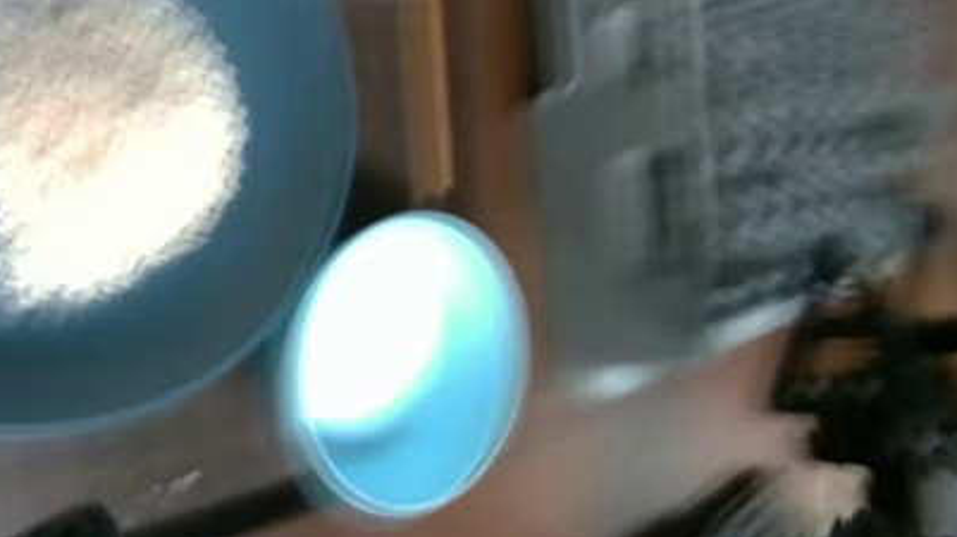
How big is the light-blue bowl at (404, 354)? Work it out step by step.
Real span ≈ 12.2 cm
Edges: (346, 502), (468, 224)
Span in pixels = √((468 - 346)² + (502 - 224)²) = 304 px
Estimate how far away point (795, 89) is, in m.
0.586
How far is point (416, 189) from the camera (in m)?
0.370
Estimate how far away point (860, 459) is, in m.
0.335
